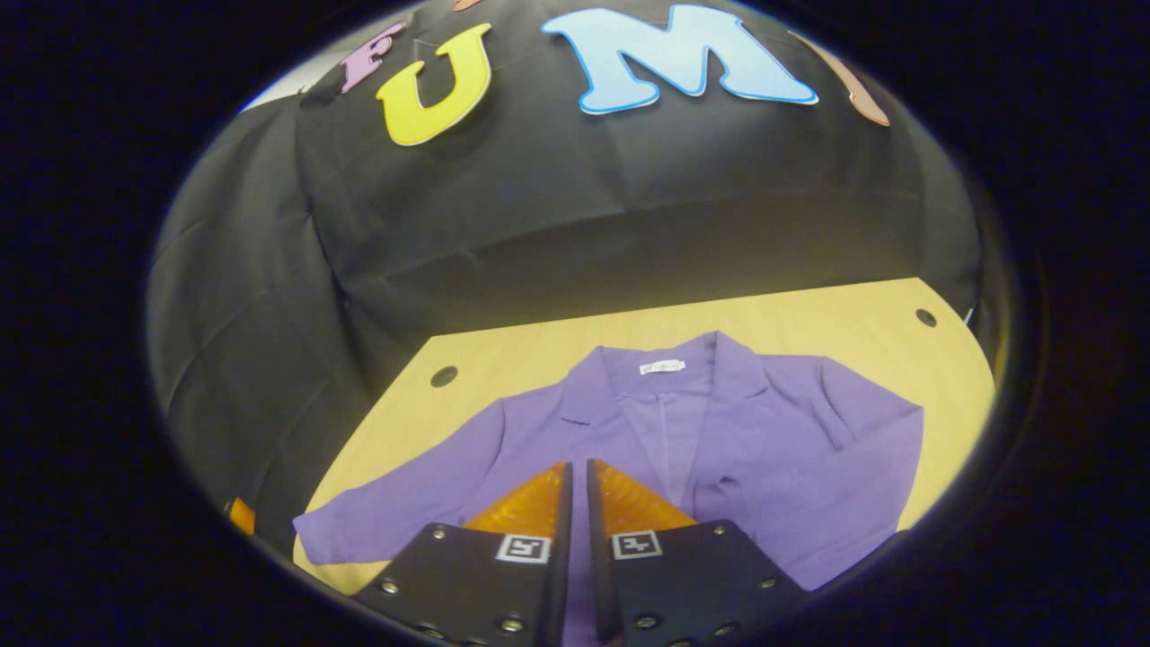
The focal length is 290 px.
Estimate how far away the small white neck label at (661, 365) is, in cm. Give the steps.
Real size ~ 5.7 cm
Opposite edges: (638, 368), (685, 364)
Size in pixels = sqrt((685 - 638)**2 + (368 - 364)**2) = 47 px
Distance from the camera = focal length * real size / size in pixels = 290 * 5.7 / 47 = 35.2 cm
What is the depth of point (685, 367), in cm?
32.3
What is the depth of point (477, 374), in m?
0.434
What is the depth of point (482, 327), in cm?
55.8
